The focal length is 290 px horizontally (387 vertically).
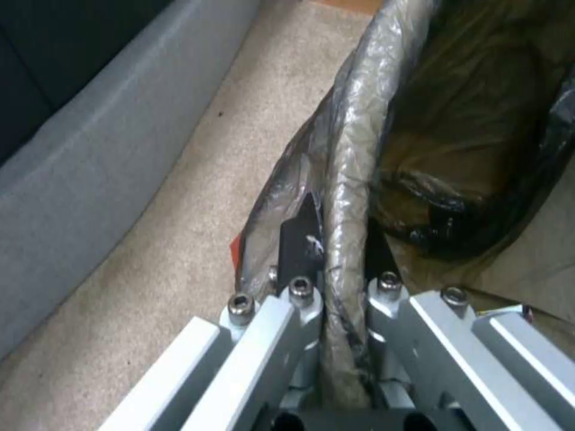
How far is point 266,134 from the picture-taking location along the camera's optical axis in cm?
63.2

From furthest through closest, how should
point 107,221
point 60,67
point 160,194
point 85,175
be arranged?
point 160,194
point 107,221
point 85,175
point 60,67

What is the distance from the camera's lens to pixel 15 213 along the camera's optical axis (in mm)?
341

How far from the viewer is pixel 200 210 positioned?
0.547 meters

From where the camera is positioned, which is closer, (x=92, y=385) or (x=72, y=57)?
(x=72, y=57)

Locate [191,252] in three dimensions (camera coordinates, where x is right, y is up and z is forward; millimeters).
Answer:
(-165, -46, 508)

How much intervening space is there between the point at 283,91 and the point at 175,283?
0.411m

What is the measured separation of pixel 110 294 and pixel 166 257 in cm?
9.5

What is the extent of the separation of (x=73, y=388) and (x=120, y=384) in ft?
0.218

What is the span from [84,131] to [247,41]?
19.89 inches

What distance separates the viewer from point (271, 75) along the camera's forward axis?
2.358ft

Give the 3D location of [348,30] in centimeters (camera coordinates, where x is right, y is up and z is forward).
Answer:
(17.2, 39.3, 81.6)

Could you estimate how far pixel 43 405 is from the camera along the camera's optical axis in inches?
15.87

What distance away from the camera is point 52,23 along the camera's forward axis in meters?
0.335

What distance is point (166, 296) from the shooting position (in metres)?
0.475

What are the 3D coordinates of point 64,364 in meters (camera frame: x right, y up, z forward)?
(-0.328, -0.163, 0.426)

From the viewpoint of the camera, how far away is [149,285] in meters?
0.481

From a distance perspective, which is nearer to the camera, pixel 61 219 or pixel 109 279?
pixel 61 219

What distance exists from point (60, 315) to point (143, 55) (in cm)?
33.1

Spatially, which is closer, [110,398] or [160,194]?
[110,398]

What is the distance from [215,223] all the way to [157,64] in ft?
0.711

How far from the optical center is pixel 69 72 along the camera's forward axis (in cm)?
36.7

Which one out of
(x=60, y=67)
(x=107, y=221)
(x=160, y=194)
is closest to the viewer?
(x=60, y=67)
